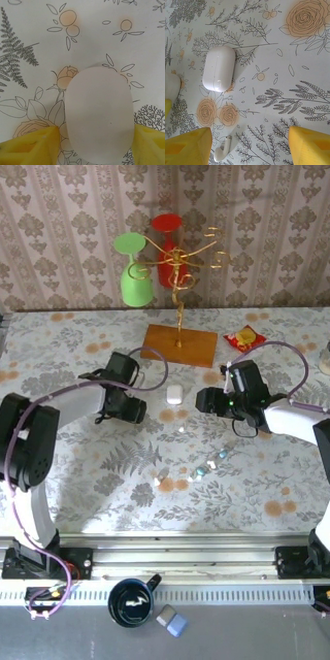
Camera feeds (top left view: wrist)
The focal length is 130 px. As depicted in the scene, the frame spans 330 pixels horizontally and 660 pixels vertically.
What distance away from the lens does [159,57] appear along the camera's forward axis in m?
0.095

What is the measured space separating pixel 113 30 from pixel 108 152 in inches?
3.23

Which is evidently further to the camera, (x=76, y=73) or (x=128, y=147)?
(x=76, y=73)

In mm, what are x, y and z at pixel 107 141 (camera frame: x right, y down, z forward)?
(15, 34, 77)

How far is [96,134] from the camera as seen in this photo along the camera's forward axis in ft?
0.253

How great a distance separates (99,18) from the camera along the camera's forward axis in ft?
0.319

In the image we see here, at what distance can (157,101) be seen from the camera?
0.097 meters

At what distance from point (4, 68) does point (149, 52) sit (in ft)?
0.363

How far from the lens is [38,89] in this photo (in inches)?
4.14

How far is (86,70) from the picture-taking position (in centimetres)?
7.9

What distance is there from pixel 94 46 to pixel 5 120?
90 millimetres

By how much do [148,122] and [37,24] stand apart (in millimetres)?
113

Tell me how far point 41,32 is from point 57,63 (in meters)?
0.026

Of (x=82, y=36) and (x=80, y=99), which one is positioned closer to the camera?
(x=80, y=99)

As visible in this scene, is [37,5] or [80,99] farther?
[37,5]

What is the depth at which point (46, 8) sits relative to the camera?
0.100 m

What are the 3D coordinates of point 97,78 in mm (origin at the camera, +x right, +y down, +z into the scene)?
(9, -3, 78)

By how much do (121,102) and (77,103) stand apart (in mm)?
26

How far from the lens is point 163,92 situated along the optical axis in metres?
0.097

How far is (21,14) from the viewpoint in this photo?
0.102m

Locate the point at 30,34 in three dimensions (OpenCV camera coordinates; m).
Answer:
(-0.039, -0.036, 0.103)
